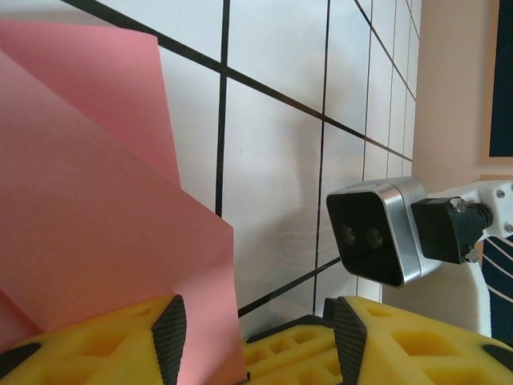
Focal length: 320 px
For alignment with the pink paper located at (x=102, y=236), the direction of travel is left.
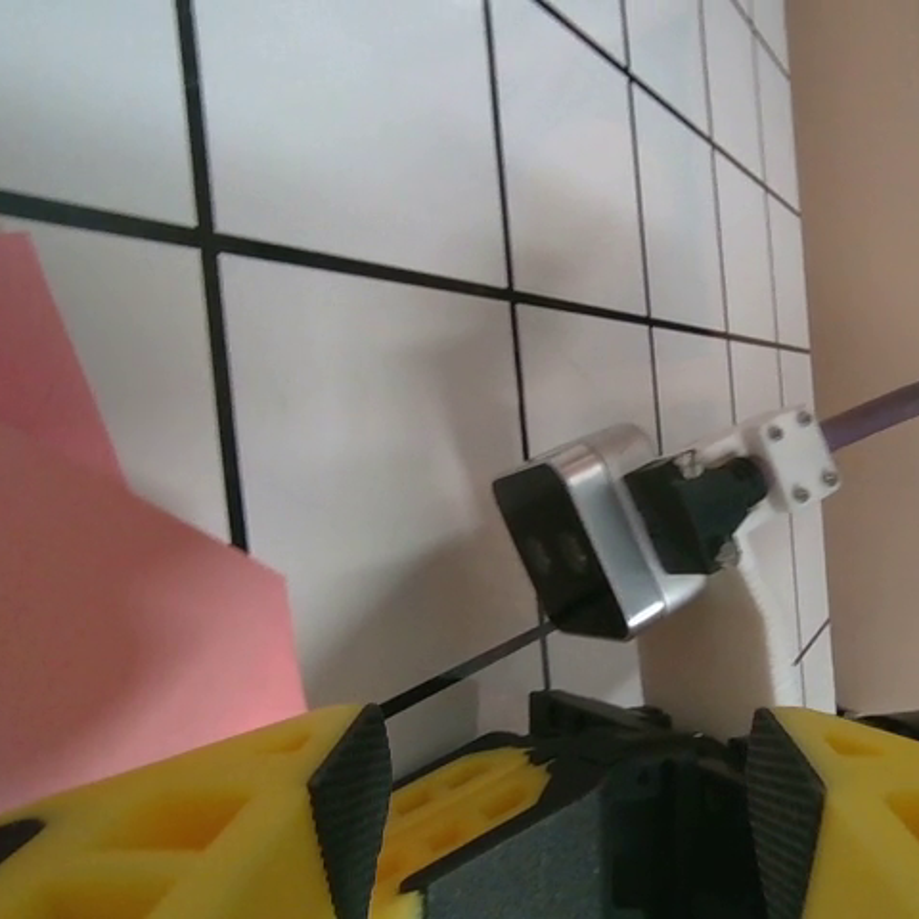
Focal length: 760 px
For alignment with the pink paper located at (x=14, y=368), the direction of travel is left.
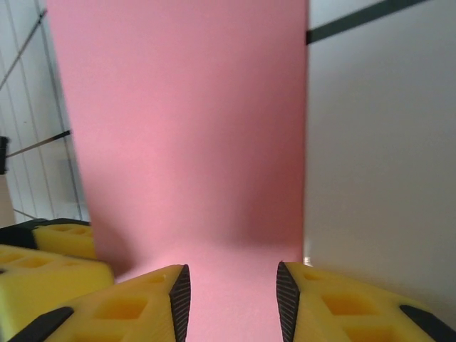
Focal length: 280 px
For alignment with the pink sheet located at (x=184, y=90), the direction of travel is left.
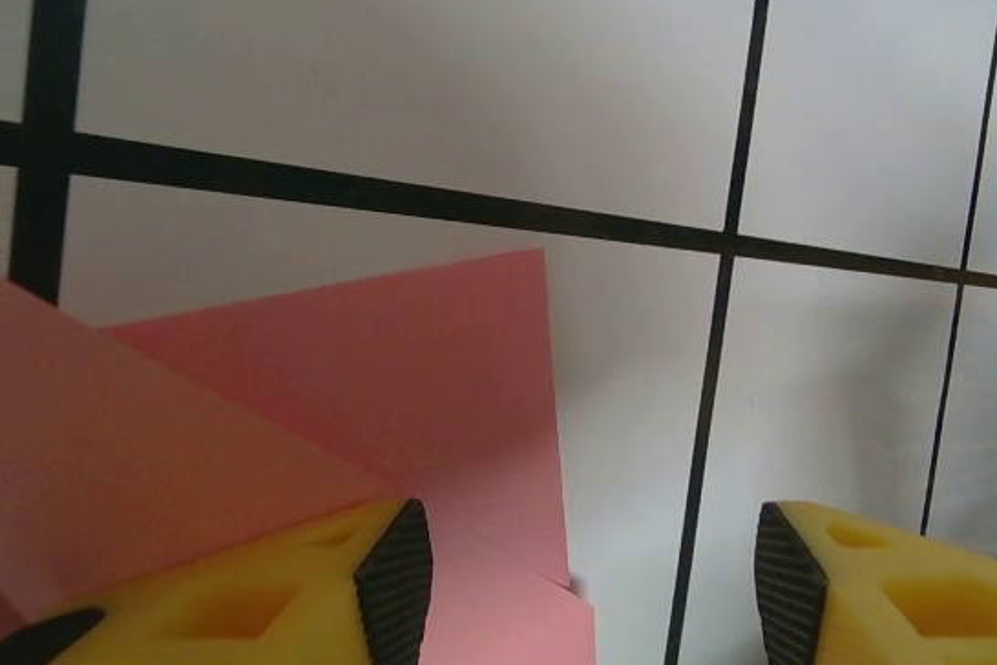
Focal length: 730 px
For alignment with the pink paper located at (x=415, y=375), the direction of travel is left.
